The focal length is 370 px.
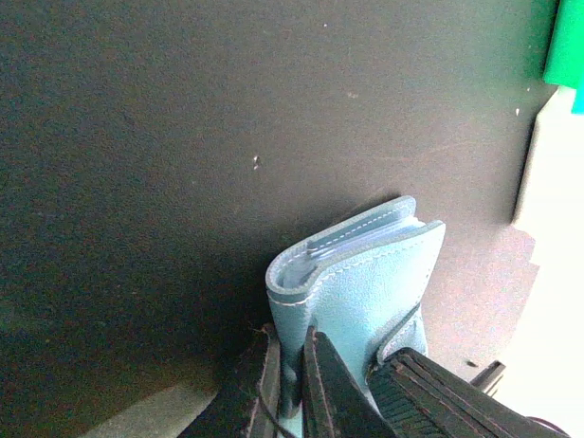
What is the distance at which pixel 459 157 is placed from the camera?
0.559 ft

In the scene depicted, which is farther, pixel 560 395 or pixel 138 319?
pixel 560 395

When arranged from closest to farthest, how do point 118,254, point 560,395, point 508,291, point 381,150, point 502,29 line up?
point 118,254 < point 381,150 < point 502,29 < point 508,291 < point 560,395

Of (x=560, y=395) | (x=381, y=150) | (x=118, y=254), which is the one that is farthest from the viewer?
(x=560, y=395)

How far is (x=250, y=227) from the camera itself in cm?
8.3

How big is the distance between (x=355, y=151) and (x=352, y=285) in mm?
37

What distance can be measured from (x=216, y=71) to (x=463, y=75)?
11.8 cm

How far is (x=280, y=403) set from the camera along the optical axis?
90 mm

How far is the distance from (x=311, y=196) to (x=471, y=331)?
294mm

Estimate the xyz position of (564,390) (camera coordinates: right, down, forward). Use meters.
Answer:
(0.460, 0.289, 0.624)

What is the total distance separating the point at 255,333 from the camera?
0.312 feet

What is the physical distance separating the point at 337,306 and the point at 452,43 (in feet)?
0.335

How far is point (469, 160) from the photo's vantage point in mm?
183

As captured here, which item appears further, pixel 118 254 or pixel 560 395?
pixel 560 395

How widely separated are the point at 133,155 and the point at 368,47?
67mm

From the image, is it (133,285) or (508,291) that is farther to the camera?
(508,291)

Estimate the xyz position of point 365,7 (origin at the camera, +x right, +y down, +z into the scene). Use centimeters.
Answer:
(1.8, -5.1, 9.0)

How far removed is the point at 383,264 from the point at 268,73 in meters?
0.060

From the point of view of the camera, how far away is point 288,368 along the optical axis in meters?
0.089

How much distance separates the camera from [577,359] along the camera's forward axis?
0.616m

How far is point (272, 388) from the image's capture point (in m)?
0.074

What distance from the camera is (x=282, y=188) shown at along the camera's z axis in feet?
0.285

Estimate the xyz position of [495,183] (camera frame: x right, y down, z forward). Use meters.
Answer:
(0.128, -0.022, 0.233)
